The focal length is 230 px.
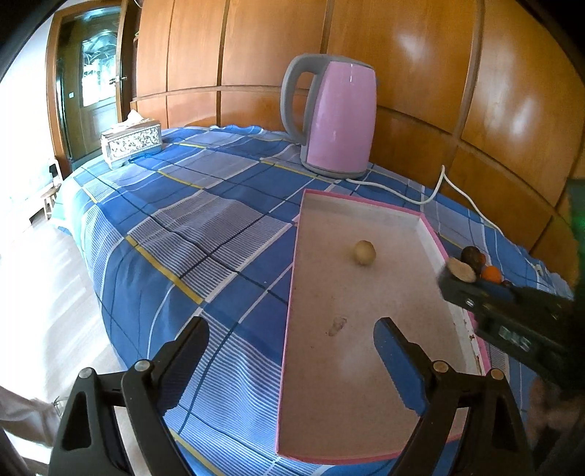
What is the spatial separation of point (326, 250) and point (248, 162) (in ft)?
0.998

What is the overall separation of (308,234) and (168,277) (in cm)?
17.0

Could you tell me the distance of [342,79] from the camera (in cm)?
30.1

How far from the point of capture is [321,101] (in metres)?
0.338

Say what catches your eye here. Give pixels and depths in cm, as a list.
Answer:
- tissue box [132, 143]: 42.8 cm
- pink kettle [336, 117]: 34.8 cm
- blue checked cloth [183, 227]: 26.7 cm

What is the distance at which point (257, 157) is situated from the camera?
47.7 centimetres

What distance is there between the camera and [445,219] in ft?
1.250

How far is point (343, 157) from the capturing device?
39.4cm

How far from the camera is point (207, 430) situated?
128 mm

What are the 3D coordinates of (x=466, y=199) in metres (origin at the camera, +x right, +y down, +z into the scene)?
(0.448, -0.142, 0.430)

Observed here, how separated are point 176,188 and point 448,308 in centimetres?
44.7

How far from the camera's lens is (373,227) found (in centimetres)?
30.4

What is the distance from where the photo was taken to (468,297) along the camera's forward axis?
5.18 inches

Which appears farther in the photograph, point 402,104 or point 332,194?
point 402,104

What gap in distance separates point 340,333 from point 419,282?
5.04 inches

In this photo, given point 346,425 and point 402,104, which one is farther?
point 402,104

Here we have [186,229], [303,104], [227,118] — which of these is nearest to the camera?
[186,229]

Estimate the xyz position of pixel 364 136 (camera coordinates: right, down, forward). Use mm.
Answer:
(143, -230, 375)
